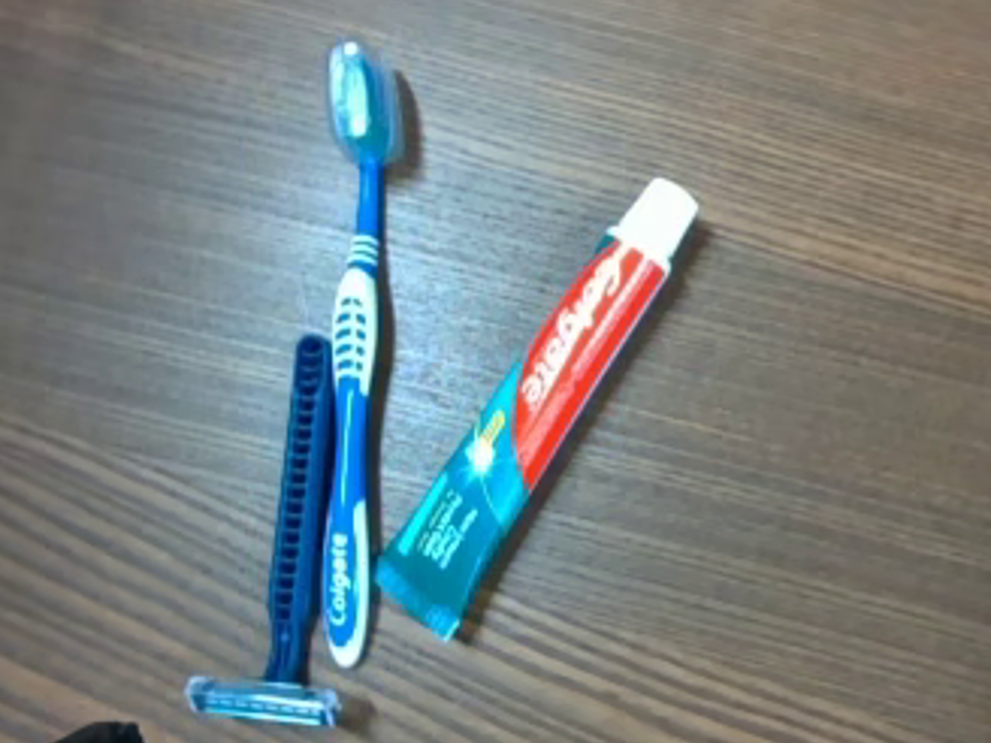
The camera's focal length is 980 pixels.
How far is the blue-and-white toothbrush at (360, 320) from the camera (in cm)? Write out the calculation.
Real size: about 18.4 cm
Edges: (357, 660), (364, 47)
Size in the image = sqrt((364 - 357)^2 + (660 - 47)^2) = 613 px
Depth = focal length * real size / size in the image = 980 * 18.4 / 613 = 29.4 cm
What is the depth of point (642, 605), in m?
0.284
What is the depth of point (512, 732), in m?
0.282
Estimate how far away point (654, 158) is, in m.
0.305
